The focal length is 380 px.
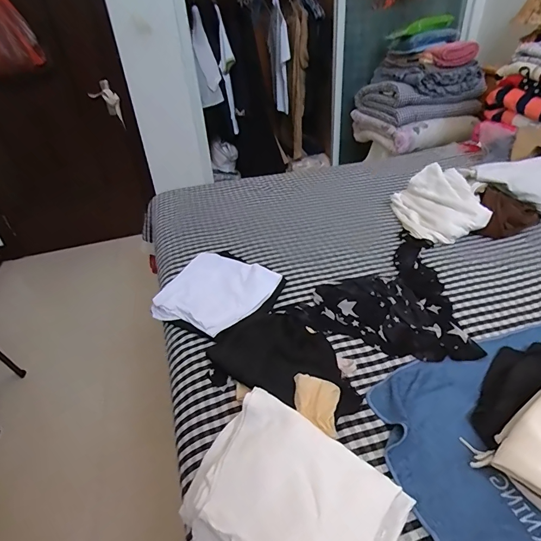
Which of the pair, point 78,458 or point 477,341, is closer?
point 477,341

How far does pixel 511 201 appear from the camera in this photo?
119.0cm

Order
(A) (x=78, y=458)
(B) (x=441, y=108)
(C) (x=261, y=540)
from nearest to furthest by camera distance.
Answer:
(C) (x=261, y=540) < (A) (x=78, y=458) < (B) (x=441, y=108)

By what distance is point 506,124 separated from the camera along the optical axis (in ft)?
5.682

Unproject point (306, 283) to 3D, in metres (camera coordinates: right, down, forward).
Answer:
(0.096, 0.034, 1.022)

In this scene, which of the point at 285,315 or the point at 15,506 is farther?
the point at 15,506

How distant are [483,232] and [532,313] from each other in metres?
0.351

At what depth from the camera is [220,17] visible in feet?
7.787

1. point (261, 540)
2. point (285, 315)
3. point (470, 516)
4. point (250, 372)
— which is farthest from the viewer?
point (285, 315)

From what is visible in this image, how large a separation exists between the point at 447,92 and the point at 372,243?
5.306 feet

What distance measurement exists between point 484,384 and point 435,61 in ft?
6.831

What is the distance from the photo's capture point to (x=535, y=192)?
1.225 metres

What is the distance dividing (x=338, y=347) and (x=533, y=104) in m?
1.544

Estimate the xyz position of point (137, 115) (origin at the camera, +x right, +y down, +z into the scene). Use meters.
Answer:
(-0.870, -1.016, 2.481)

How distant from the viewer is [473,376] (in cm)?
76.2

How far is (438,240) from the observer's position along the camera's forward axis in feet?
3.817

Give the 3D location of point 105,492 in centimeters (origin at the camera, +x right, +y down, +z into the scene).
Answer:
(-69.2, 92.9, 158.5)

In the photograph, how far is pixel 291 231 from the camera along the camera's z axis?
1329 mm

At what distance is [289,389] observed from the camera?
725 mm

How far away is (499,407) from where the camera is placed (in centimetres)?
67.5

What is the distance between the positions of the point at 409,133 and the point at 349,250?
1505 mm

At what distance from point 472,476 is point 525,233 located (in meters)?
0.858

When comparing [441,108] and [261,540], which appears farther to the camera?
[441,108]
